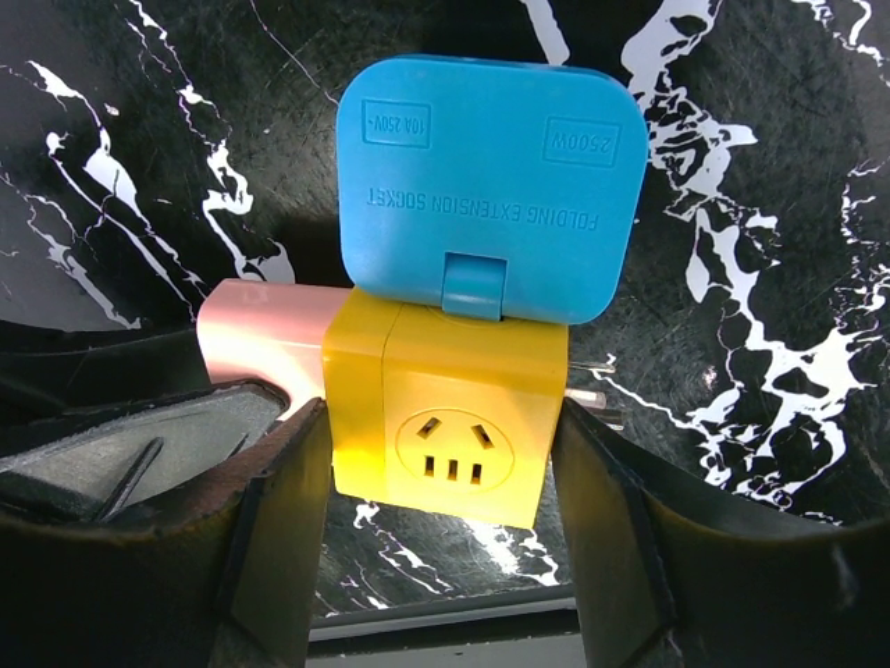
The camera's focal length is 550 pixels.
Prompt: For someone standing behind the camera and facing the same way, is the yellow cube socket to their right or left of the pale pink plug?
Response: Right.

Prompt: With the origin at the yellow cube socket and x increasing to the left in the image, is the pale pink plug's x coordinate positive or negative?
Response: Positive.

